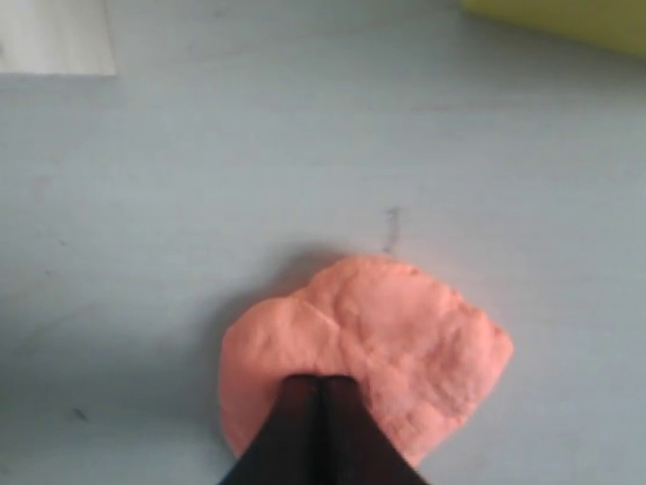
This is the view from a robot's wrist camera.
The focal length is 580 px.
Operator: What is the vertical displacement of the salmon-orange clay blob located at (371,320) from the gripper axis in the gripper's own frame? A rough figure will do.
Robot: 2 centimeters up relative to the gripper axis.
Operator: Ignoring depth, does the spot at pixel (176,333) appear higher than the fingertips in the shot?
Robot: Yes.
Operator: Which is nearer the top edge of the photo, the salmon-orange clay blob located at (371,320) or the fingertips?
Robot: The salmon-orange clay blob located at (371,320) is nearer the top of the photo than the fingertips.
